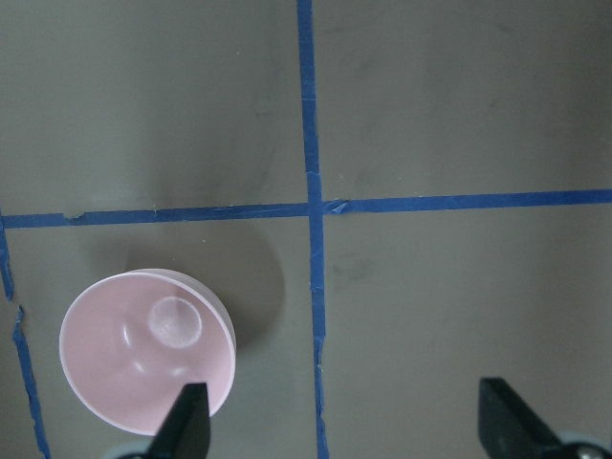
<question>gap between jaw tips and the bowl at (147, 332)? Report lengths in centimetres.</question>
<answer>The gap is 23.4 centimetres.</answer>
